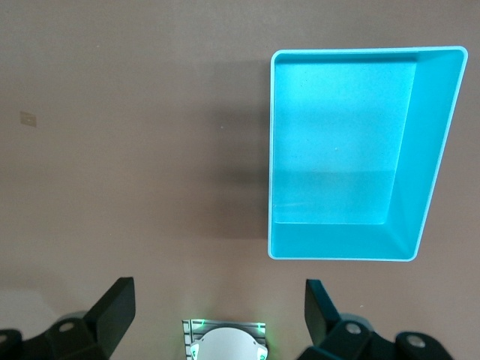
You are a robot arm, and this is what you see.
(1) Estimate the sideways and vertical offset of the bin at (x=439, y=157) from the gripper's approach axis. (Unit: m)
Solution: right 0.290 m, up 0.064 m
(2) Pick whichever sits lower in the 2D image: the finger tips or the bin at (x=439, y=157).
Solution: the finger tips
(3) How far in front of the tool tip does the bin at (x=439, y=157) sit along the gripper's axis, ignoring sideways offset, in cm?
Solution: 24.7 cm
